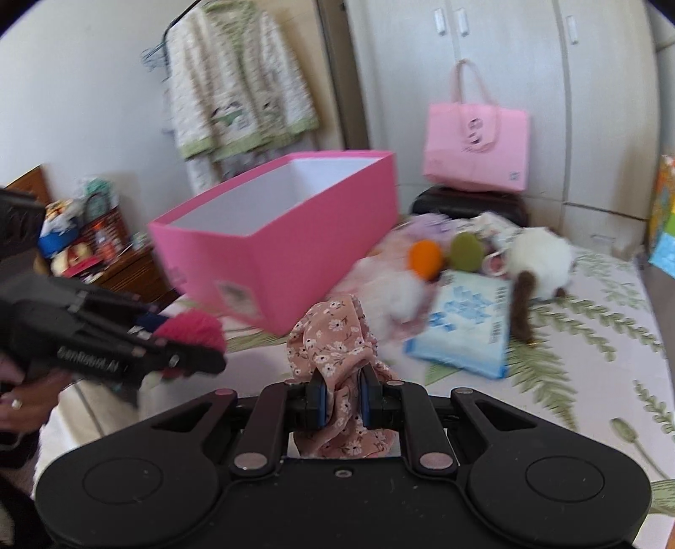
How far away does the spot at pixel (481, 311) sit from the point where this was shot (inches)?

roughly 10.1 in

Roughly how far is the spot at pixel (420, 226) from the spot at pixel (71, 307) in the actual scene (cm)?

roughly 35.2 cm

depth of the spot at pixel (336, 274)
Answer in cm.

roughly 34.9 cm

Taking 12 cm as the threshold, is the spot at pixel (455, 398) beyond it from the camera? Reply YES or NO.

NO

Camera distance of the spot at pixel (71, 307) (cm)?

roughly 14.2 cm

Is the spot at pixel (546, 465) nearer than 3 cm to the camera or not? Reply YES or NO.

NO

